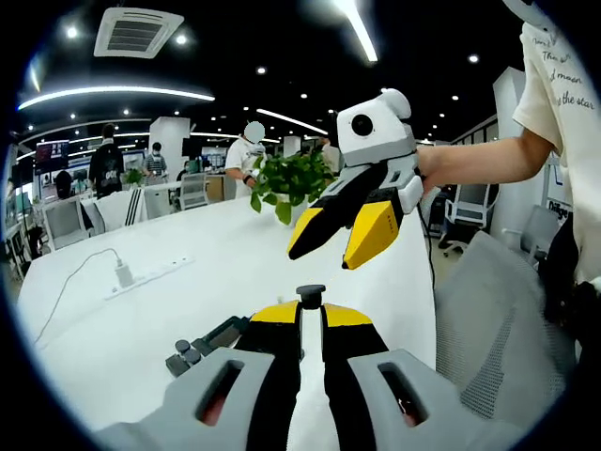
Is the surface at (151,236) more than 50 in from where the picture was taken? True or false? false
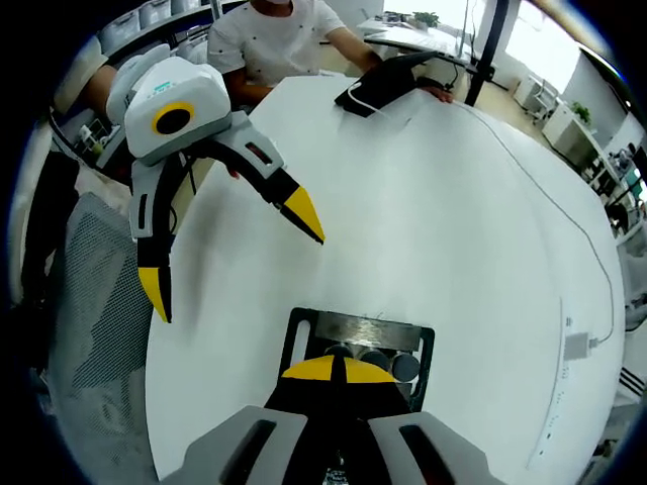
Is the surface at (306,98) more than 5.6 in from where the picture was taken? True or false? true
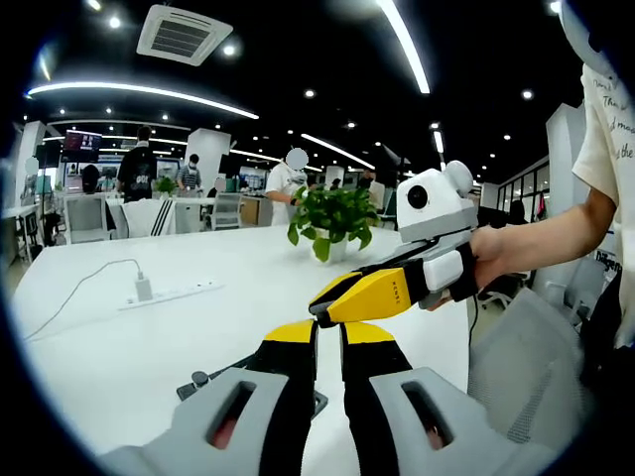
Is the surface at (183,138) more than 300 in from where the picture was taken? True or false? false
